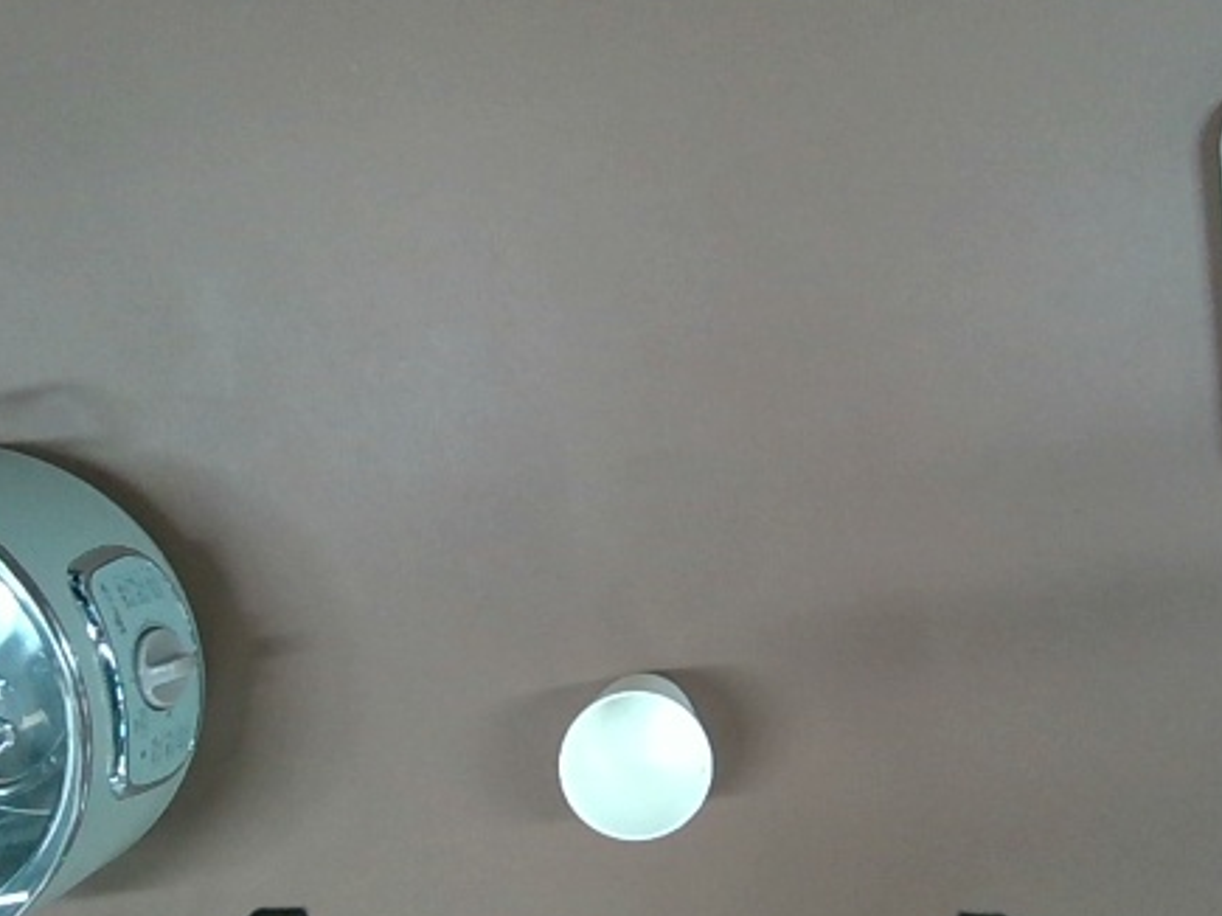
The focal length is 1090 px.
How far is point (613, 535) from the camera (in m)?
0.613
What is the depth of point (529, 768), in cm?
63.0
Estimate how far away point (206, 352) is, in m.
0.598
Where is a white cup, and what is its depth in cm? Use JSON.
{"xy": [639, 760], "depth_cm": 54.3}
